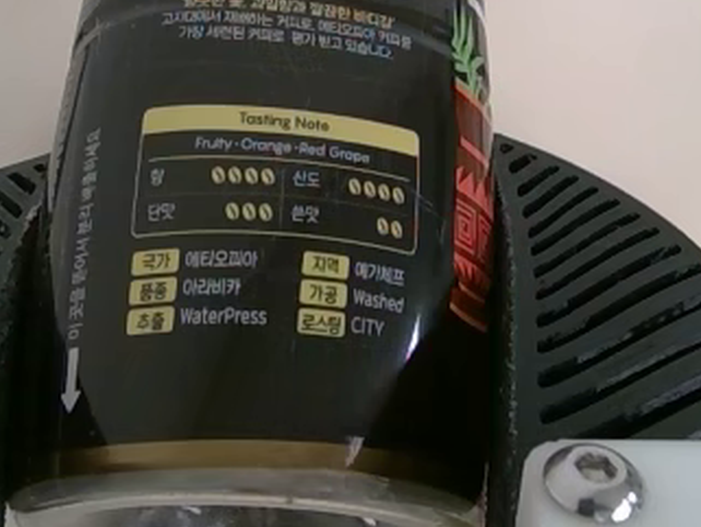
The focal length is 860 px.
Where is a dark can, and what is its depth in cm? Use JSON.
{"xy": [252, 375], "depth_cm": 8.5}
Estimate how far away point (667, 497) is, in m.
0.062
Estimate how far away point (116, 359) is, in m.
0.087
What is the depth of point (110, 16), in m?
0.104
